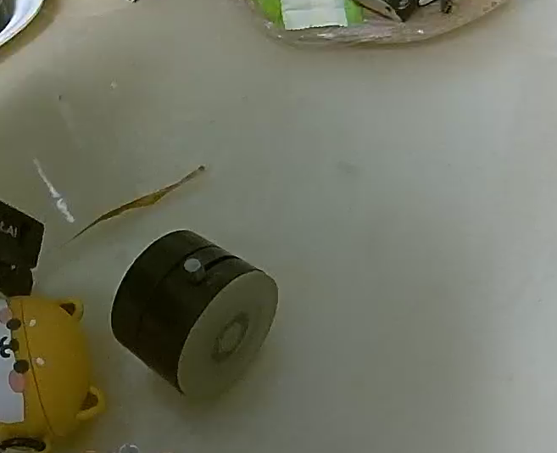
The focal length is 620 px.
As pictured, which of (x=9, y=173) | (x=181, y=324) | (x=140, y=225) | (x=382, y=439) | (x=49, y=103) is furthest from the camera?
(x=49, y=103)

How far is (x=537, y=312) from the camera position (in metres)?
0.281

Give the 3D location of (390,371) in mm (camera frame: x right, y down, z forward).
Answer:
(50, 60, 268)

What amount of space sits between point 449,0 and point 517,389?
0.256 metres

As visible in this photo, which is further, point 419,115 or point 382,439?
point 419,115

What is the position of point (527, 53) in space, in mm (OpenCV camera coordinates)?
(169, -118, 391)

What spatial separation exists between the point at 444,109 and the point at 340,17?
0.086 m

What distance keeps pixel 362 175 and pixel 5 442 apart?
0.219 metres

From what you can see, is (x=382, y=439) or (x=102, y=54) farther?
(x=102, y=54)

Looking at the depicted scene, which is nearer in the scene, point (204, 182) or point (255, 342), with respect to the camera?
point (255, 342)

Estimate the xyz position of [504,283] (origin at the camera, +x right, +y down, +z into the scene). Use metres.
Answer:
(0.109, 0.023, 0.291)

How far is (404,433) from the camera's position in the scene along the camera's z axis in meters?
0.251

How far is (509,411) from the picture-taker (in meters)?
0.254

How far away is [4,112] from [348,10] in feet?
0.768

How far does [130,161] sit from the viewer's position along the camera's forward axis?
35.3cm

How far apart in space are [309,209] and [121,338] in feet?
0.403

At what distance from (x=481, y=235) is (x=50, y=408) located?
217 mm

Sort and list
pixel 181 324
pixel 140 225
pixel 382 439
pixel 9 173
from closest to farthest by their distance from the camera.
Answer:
pixel 181 324 → pixel 382 439 → pixel 140 225 → pixel 9 173

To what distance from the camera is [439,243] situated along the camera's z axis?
30.7cm

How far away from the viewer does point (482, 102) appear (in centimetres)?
36.4

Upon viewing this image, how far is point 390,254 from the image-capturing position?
30.4cm

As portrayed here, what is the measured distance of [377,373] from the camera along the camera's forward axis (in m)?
0.268

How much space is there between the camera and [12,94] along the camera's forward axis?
1.333 feet
